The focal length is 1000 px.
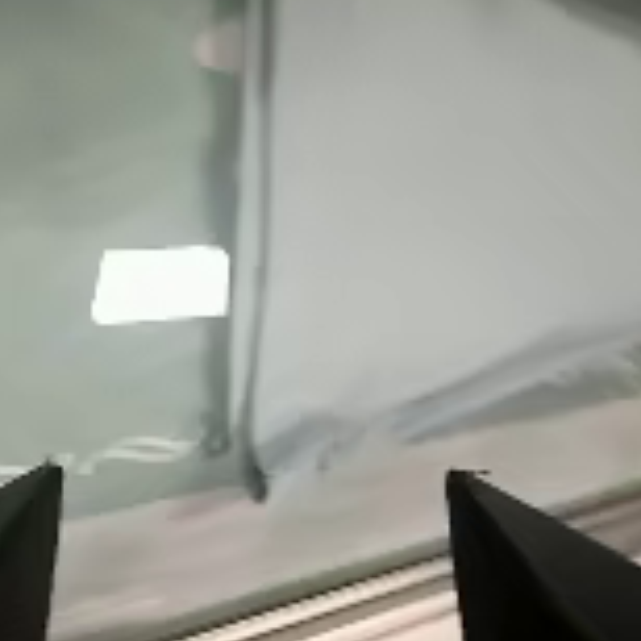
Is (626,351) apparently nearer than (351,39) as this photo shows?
No

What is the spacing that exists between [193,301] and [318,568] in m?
0.125

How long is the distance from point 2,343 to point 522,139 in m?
0.137

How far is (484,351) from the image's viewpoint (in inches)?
11.79

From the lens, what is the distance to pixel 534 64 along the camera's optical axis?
9.63 inches

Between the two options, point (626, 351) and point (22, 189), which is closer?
point (22, 189)

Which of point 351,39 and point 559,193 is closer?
point 351,39

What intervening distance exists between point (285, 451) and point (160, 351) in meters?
0.060

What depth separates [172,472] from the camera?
10.05 inches

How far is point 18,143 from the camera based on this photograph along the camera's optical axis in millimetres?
182

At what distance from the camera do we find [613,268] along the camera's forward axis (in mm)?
312

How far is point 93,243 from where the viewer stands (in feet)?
0.667

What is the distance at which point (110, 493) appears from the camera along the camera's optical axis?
247mm

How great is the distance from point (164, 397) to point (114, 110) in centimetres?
7.7

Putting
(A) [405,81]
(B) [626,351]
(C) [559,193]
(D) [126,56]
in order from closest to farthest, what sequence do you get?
1. (D) [126,56]
2. (A) [405,81]
3. (C) [559,193]
4. (B) [626,351]

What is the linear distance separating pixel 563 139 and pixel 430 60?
5.7 centimetres

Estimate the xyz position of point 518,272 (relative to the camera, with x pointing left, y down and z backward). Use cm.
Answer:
(-5.6, -1.3, -28.7)

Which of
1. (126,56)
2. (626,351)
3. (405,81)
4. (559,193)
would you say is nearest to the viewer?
(126,56)

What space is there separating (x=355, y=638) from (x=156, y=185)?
0.691ft

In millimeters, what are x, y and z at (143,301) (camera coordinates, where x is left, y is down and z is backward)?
(39, -4, -219)

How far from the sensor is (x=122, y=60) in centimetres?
18.5

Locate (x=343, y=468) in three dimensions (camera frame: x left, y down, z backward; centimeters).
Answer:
(-0.7, 4.4, -29.4)

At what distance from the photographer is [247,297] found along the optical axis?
0.235 m
